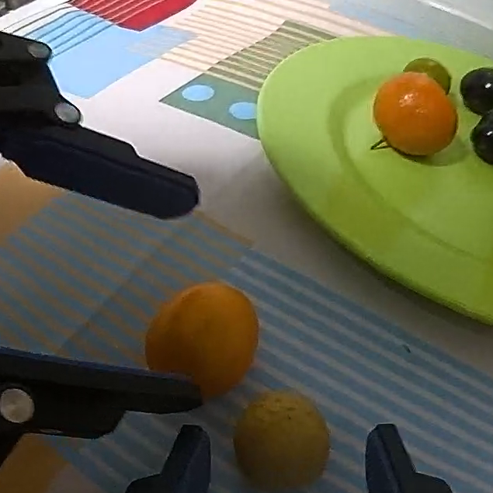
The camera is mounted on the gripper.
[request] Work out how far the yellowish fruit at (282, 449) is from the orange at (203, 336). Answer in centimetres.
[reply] 3.6 centimetres
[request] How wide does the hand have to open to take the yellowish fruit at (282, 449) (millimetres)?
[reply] 25 millimetres
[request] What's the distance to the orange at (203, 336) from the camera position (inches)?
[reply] 4.9 inches
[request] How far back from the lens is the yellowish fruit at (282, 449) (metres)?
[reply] 0.114 metres
